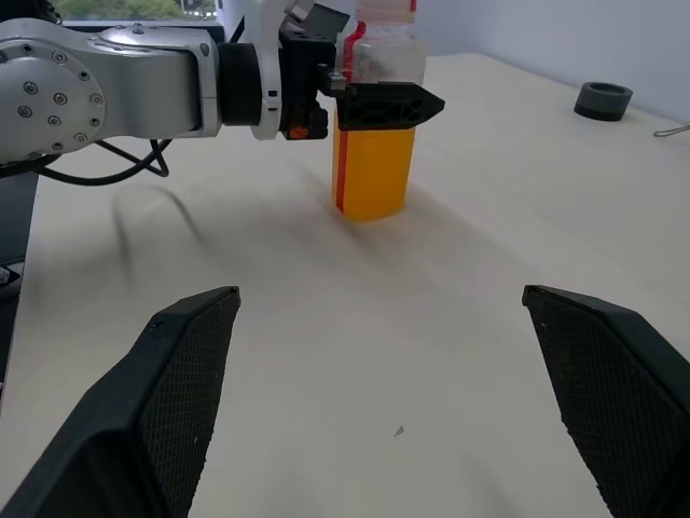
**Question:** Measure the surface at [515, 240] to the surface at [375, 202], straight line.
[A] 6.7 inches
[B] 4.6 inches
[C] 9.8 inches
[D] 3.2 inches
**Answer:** B

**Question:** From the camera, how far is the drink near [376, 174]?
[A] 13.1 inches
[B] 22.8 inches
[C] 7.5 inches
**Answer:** A

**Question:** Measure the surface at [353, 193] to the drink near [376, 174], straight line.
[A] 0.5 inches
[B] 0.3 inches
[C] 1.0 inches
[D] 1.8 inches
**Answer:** C

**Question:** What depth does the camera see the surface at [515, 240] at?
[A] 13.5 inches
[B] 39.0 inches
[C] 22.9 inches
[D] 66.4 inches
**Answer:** A

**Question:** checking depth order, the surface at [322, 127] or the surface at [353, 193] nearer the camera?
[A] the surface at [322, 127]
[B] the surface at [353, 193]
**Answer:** A

